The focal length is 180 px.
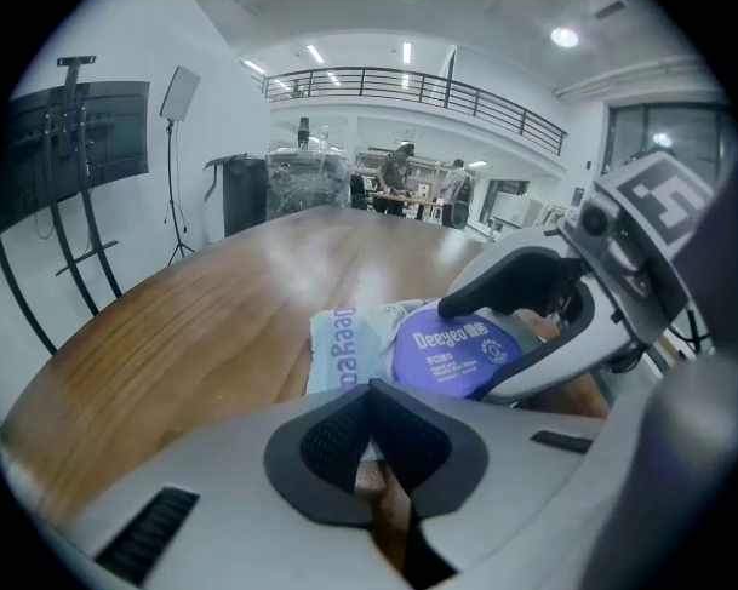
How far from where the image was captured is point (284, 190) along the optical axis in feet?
3.460

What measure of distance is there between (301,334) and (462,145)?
19.611 feet

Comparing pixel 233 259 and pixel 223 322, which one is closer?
pixel 223 322

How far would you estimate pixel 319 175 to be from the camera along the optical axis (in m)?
1.032

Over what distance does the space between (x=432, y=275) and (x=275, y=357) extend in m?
0.256

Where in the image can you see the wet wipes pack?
(344,350)

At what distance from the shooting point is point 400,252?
0.362 m

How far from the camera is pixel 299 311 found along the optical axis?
17.8 centimetres

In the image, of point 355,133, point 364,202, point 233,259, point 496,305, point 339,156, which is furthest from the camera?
point 355,133

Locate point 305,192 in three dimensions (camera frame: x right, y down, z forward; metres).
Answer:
(-0.417, -0.683, 1.085)

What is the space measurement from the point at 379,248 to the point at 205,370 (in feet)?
1.076

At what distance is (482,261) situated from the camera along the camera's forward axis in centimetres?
11.7

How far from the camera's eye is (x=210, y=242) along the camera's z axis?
1488 millimetres

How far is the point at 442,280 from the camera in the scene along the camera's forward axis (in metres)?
0.285

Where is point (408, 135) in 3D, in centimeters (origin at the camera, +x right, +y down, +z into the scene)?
(104.6, -423.6, 387.0)

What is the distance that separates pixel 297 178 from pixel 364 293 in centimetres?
118.9

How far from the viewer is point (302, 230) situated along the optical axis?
393 mm

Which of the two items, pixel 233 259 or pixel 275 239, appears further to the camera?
pixel 275 239
